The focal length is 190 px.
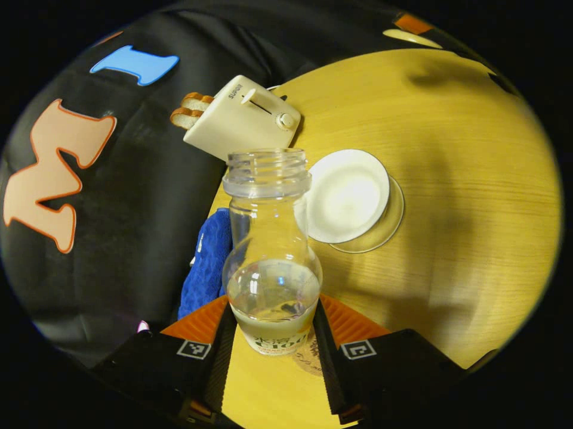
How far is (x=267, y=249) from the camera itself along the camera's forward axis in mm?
86

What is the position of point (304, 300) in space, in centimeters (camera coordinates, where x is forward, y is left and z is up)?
(9.3, -1.0, -5.2)

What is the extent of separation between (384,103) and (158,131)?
1.478 ft

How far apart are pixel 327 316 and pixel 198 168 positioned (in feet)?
1.45

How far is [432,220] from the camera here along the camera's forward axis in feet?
0.43

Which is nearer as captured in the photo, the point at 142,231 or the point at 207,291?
the point at 207,291

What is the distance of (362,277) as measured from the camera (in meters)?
0.16

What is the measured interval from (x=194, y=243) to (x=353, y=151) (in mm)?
433

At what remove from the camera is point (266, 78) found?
1.535 feet

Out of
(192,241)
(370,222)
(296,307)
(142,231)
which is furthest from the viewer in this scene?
(192,241)

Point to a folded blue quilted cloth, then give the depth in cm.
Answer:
(206, 262), 28.8 cm

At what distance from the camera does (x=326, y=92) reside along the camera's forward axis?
307mm

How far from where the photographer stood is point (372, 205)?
0.436 feet

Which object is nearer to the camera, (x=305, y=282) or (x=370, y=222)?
(x=305, y=282)

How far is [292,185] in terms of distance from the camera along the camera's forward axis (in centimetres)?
7.6

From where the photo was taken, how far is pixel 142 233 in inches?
13.42

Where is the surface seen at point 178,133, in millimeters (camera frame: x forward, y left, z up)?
(360, 250, 219)

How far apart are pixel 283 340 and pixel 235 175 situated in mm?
116

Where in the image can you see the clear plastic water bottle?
(272, 262)

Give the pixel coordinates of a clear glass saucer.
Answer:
[387,229]

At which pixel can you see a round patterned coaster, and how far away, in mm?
[311, 357], 140 mm
